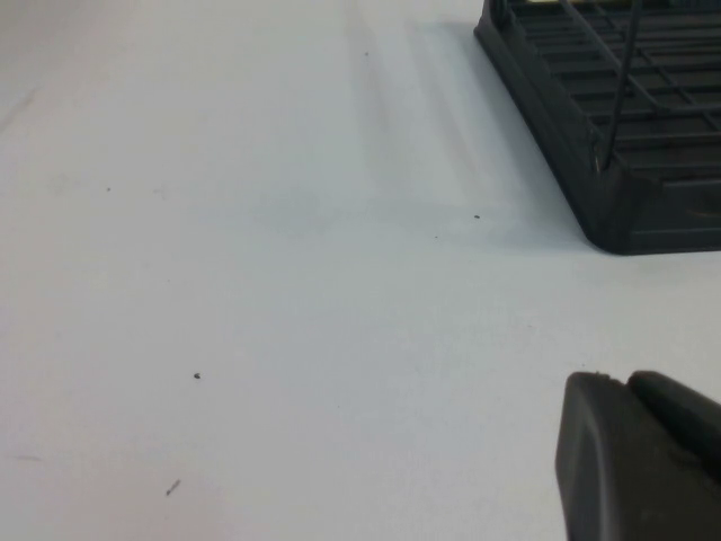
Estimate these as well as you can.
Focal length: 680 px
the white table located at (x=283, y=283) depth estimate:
0.36 meters
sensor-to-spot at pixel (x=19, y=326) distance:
0.35 meters
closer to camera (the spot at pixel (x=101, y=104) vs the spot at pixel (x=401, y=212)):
The spot at pixel (x=401, y=212)
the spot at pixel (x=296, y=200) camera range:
0.42 meters
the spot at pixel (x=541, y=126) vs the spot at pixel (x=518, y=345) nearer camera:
The spot at pixel (x=518, y=345)
